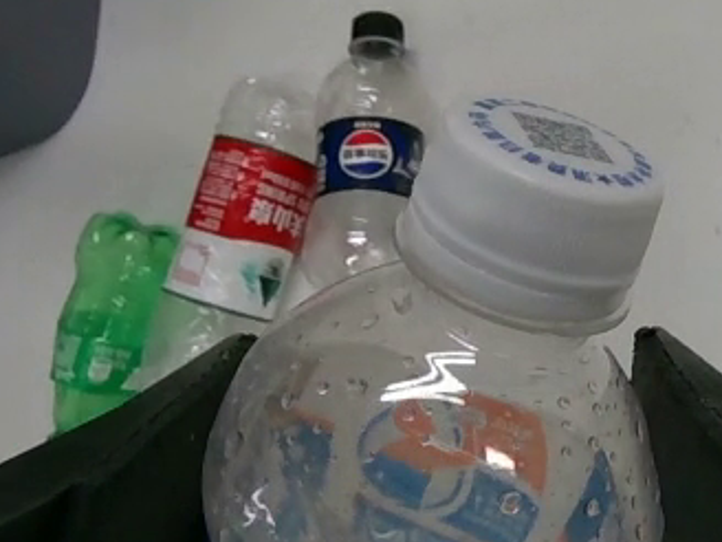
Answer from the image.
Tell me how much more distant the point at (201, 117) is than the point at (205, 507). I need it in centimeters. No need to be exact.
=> It's 46 cm deeper.
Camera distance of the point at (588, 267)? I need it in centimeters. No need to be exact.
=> That's 10 cm.
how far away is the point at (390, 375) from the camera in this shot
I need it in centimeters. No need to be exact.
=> It's roughly 11 cm from the lens.
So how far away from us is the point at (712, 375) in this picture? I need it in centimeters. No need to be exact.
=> Maybe 11 cm.
